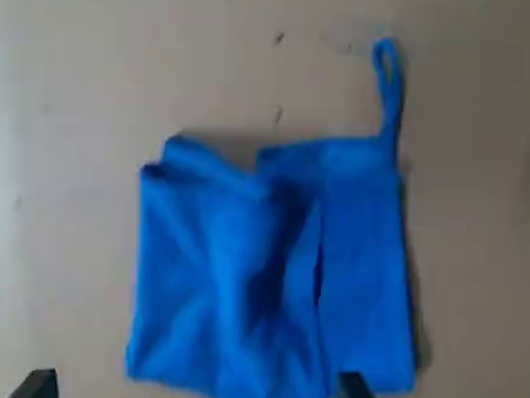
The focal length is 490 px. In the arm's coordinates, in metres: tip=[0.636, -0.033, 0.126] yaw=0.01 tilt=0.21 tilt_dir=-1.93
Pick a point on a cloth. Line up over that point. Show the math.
Cloth: at (271, 274)
Where the gripper would land: (223, 263)
Error right in the image ≈ 0.023 m
Error up in the image ≈ -0.009 m
Image right, in the arm's axes = (cos(yaw), sin(yaw)) = (cos(0.01), sin(0.01)) = (1.000, 0.010)
Image up, in the arm's axes = (-sin(yaw), cos(yaw)) = (-0.010, 1.000)
Move = error right * image right + error up * image up = 0.023 * (1.000, 0.010) + (-0.009) * (-0.010, 1.000) = (0.023, -0.009) m
Goal = tip + move = (0.636, -0.033) + (0.023, -0.009) = (0.659, -0.042) m
Distance to move = sqrt(0.023^2 + (-0.009)^2) = 0.025 m
Lined up before the move (within 0.02 m)? 0.025 >= 0.02, so no
